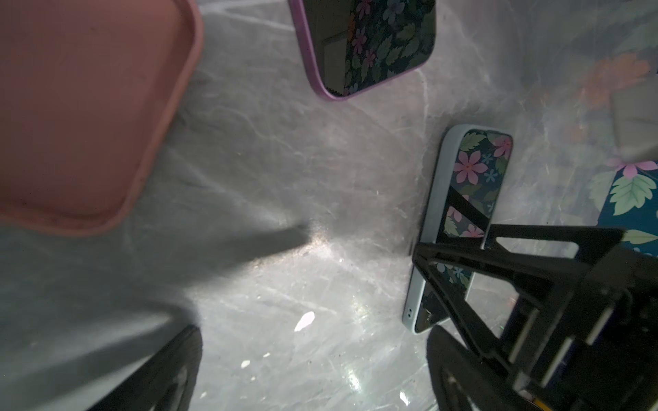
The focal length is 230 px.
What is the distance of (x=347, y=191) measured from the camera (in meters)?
0.121

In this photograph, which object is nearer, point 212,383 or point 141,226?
point 141,226

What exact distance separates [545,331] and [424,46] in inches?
4.99

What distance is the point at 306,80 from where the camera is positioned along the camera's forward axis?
0.096 m

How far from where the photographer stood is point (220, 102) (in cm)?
8.2

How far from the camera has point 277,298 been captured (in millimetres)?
118

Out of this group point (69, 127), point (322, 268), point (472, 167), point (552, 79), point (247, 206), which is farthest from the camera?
point (552, 79)

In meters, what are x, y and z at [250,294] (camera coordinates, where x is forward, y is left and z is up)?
(0.109, 0.031, -0.038)

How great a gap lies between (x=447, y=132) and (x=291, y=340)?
0.154 m

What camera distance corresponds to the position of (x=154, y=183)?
0.260 ft

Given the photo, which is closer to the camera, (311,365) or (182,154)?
(182,154)

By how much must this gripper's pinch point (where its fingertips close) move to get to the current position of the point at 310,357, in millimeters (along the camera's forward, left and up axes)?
(48, 3, -36)

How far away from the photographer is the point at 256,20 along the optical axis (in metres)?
0.081

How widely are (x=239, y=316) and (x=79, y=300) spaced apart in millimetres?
57

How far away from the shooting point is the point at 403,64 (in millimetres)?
109

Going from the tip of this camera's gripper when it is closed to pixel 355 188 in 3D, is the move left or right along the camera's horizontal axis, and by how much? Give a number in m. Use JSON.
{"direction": "right", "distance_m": 0.022}

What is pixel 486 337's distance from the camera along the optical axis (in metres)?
0.109

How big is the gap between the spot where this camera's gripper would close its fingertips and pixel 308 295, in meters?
0.034

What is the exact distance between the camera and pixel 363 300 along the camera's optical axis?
15.3cm

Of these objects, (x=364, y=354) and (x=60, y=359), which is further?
(x=364, y=354)

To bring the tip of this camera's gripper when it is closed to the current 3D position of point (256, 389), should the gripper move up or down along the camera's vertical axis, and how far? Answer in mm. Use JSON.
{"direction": "down", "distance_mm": 44}

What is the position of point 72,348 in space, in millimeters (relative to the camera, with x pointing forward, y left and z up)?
(80, 86, -47)

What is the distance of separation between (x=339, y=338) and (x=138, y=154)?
0.470 feet

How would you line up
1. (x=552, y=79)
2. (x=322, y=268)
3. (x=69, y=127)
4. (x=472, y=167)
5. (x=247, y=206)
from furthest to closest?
(x=552, y=79), (x=472, y=167), (x=322, y=268), (x=247, y=206), (x=69, y=127)

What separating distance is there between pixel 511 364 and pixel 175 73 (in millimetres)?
171

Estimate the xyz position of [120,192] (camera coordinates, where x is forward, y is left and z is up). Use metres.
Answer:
(0.075, 0.064, 0.005)
